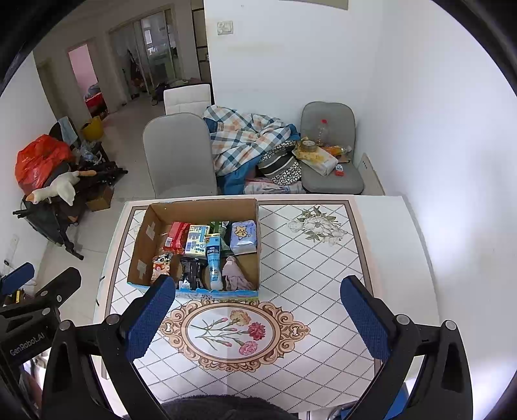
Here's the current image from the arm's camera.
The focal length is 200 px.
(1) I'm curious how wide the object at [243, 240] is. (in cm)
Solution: 7 cm
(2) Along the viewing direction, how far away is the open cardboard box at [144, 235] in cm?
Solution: 51 cm
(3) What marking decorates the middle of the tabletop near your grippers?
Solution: It has a bunch of pink and red flowers inside an ornate brown oval frame.
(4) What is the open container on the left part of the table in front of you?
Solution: It is an open cardboard box.
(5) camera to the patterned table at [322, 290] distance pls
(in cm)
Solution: 50 cm
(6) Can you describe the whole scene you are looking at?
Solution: You are facing a table with a floral and diamond-grid design, with an open cardboard box of assorted packages and items on it. Behind the table are grey chairs, some piled with cloth and other things, against a white wall. Your black gripper arms reach in from the bottom, and a doorway and more rooms are visible at the upper left.
